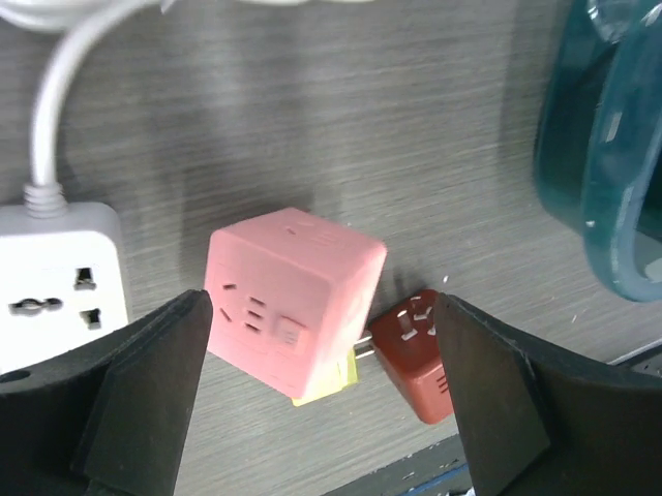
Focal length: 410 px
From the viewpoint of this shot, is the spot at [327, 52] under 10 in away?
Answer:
yes
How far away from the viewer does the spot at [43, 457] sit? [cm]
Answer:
6.2 cm
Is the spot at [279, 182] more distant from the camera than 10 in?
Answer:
no
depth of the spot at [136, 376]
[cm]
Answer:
8.9 cm
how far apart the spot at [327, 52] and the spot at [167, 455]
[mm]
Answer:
175 mm
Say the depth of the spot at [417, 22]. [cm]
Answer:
20.1 cm
